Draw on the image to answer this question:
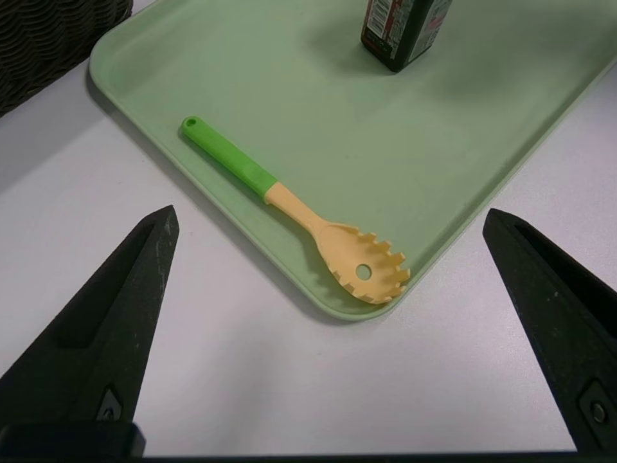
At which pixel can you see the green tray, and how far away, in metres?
(468, 161), 0.285 metres

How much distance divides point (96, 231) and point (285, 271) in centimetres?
12.2

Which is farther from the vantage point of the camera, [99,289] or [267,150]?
[267,150]

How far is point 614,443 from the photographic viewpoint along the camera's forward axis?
7.5cm

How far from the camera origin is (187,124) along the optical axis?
0.272 meters

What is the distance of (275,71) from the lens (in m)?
0.301

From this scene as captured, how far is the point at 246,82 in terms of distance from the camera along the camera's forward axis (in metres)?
0.296

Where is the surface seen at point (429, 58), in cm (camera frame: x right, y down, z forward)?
(9.1, -13.0, 31.3)

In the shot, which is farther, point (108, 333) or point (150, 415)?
point (150, 415)

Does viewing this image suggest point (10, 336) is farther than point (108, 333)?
Yes

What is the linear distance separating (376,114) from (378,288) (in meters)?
0.125

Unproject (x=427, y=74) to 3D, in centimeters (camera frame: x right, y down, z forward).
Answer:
(8.8, -11.6, 30.7)

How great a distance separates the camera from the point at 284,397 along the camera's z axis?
9.02 inches

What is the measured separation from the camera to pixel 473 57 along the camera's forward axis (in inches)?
12.42

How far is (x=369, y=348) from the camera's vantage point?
0.241m

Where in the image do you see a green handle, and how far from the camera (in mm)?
(231,158), 261 mm

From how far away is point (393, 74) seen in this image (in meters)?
0.306

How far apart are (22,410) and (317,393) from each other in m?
0.187

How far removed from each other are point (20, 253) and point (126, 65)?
0.482 ft
